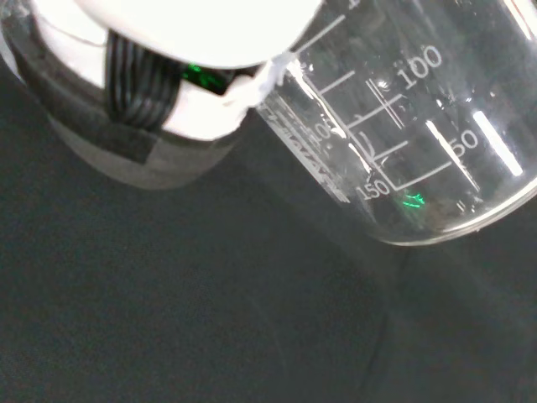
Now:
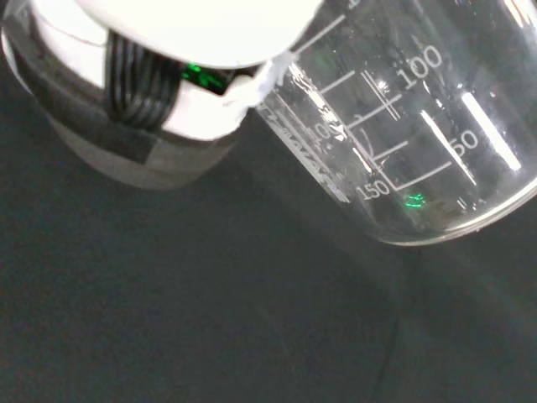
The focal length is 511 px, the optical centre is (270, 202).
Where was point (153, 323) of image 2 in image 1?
[144, 317]
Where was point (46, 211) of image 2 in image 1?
[36, 203]
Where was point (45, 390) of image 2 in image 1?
[35, 385]
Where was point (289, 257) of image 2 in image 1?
[282, 250]
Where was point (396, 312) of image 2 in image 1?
[386, 305]
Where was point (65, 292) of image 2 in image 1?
[56, 286]
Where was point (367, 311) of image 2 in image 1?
[357, 304]
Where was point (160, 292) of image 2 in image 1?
[152, 286]
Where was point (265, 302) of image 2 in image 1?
[257, 296]
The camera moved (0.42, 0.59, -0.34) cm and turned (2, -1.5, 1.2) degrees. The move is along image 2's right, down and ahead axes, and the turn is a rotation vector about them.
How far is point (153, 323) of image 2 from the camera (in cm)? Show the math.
Match in image 1: (144, 317)
Lens distortion: small
Without the rotation = (144, 317) rotated by (-2, 1.5, -1.2) degrees = (160, 338)
Disparity in y = 338 - 323 = 15 px
Pixels from centre = 338 - 202 = 136 px
Depth = (focal length * move down - pixels from centre * move ahead) / disparity = (511 * 0.59 - 136 * (-0.34)) / 15 = (301.49 - (-46.24)) / 15 = 347.73 / 15 = 23.2 cm
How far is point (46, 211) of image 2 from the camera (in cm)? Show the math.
Match in image 1: (36, 203)
Lens distortion: small
Without the rotation = (36, 203) rotated by (-2, 1.5, -1.2) degrees = (52, 225)
Disparity in y = 225 - 211 = 14 px
Pixels from centre = 225 - 202 = 23 px
Depth = (focal length * move down - pixels from centre * move ahead) / disparity = (511 * 0.59 - 23 * (-0.34)) / 14 = (301.49 - (-7.82)) / 14 = 309.31 / 14 = 22.1 cm
